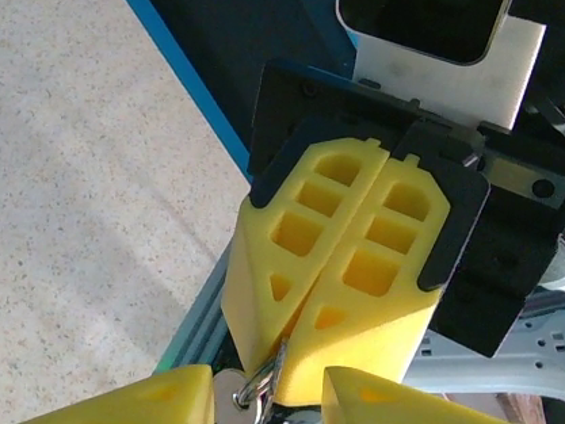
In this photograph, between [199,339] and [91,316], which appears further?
[199,339]

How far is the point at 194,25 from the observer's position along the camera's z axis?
2.254 feet

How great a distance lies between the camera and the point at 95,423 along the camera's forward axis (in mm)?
69

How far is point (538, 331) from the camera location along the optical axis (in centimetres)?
43.4

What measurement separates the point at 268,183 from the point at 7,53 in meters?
0.42

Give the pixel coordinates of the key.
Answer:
(231,400)

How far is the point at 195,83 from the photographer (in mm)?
704

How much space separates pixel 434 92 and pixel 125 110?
456 millimetres

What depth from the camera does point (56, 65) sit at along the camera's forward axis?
496mm

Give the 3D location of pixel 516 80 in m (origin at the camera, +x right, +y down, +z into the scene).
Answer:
(0.065, -0.037, 0.147)

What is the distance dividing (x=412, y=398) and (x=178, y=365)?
0.46 meters

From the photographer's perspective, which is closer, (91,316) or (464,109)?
(464,109)

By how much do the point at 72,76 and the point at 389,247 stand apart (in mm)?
469

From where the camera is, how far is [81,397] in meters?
0.41

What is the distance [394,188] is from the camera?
0.14 m

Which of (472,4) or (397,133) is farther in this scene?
(397,133)

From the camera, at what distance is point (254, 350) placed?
0.358 ft

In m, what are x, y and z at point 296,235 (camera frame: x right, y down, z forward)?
(0.003, 0.005, 0.127)
